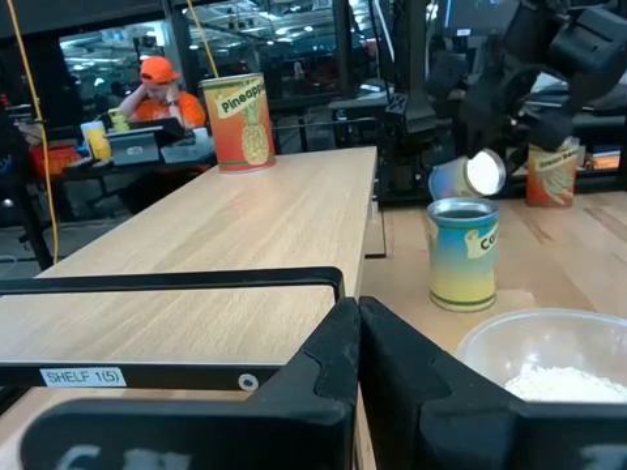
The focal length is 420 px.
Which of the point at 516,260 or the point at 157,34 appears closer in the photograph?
the point at 516,260

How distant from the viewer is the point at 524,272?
1.572ft

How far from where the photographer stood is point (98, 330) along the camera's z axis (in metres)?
0.181

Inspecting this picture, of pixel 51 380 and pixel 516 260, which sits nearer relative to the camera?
pixel 51 380

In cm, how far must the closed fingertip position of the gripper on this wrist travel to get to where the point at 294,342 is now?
5.4

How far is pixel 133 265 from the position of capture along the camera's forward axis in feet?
0.824

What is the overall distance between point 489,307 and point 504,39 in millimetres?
303

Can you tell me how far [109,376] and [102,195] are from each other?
12.384 feet

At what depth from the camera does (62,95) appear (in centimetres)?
337.0

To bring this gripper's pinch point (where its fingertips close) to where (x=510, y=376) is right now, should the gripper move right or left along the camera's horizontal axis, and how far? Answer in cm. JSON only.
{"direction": "right", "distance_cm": 13.6}

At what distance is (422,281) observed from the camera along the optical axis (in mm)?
494

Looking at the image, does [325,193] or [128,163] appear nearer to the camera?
[325,193]

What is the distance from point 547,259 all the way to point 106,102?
367.4 cm

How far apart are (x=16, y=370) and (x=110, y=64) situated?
148.29 inches

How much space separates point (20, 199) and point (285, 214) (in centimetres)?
288.2

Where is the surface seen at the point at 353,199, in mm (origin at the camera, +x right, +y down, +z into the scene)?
(31, -28, 325)

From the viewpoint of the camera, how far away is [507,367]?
0.312 metres

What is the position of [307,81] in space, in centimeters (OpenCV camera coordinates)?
(-4.6, -123.4, 340.5)

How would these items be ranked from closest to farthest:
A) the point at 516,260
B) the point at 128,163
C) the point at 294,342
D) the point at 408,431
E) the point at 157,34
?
1. the point at 408,431
2. the point at 294,342
3. the point at 516,260
4. the point at 128,163
5. the point at 157,34

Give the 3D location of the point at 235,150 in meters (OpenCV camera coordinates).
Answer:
(-0.085, -0.092, 0.463)

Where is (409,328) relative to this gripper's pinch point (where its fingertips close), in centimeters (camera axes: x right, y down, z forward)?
(0.9, -0.1, -2.4)

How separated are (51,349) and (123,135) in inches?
79.78

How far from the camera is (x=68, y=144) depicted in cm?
210.2

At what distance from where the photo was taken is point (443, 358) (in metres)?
0.072

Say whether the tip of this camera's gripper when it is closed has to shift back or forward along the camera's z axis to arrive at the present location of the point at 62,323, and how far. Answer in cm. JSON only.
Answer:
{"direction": "forward", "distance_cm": 8.0}

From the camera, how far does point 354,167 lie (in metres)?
0.416

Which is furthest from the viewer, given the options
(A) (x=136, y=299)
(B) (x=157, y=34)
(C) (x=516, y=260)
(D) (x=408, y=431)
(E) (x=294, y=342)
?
(B) (x=157, y=34)
